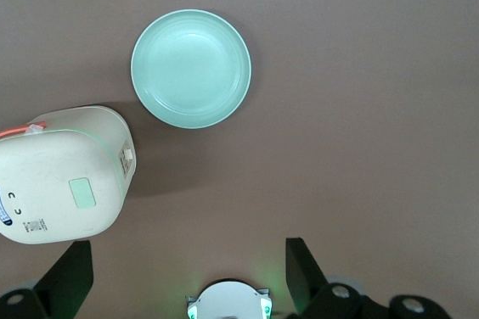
The separation between the fingertips and the plate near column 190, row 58 measures 43 centimeters.
Distance from the claw tips to the pale green button is estimated at 32 centimeters.
